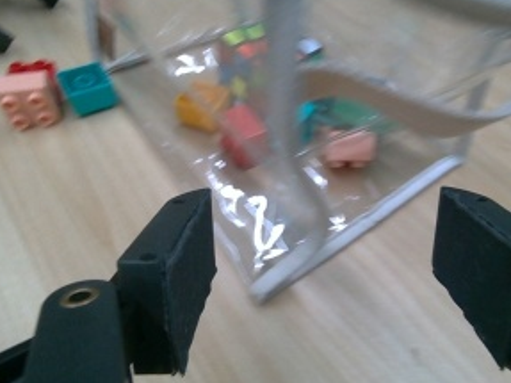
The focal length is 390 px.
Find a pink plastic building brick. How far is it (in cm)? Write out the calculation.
Position in the image: (24, 93)
Edges: (16, 73), (34, 125)
Apparent size = √((34 - 16)² + (125 - 73)²) = 55 px
Physical size ≈ 3.6 cm
Depth = focal length · physical size / apparent size = 390 · 3.6 / 55 = 25.5 cm
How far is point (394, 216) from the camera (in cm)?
26.8
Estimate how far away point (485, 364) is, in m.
0.212
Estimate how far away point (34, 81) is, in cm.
26.5
